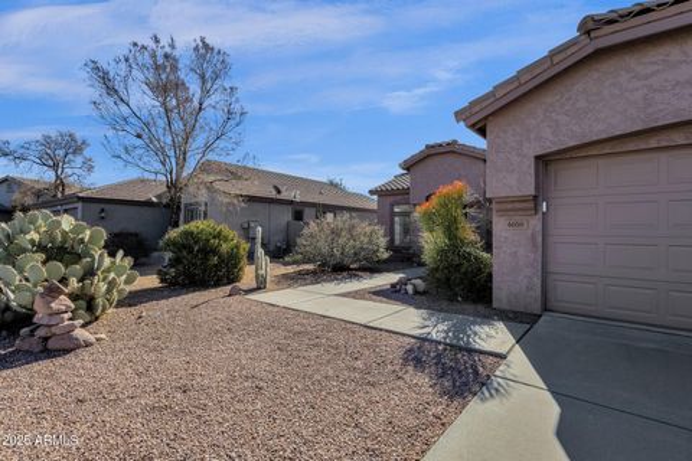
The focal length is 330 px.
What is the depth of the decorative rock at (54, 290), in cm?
467.6
